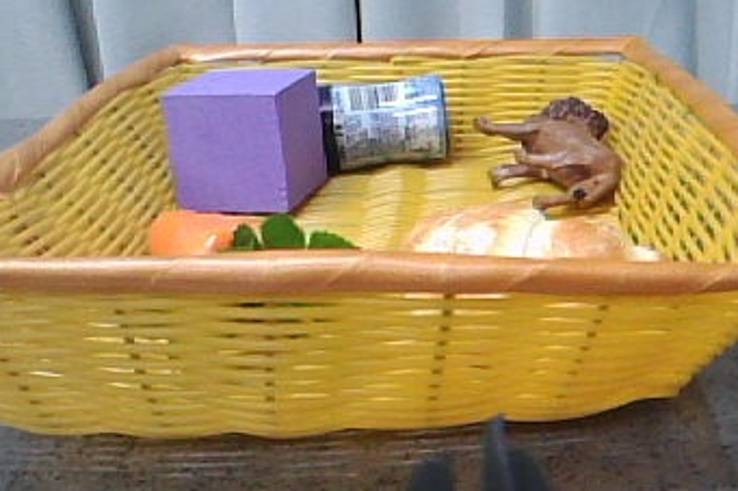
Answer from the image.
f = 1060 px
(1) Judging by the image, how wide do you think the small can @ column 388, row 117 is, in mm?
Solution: 44 mm
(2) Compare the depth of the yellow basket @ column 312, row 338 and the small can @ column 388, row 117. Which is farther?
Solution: the small can
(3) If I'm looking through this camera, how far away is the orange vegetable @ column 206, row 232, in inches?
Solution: 14.8 in
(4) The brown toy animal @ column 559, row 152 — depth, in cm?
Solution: 52.9 cm
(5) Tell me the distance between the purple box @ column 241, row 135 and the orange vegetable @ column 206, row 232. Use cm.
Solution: 14.4 cm
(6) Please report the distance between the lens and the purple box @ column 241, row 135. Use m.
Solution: 0.511 m
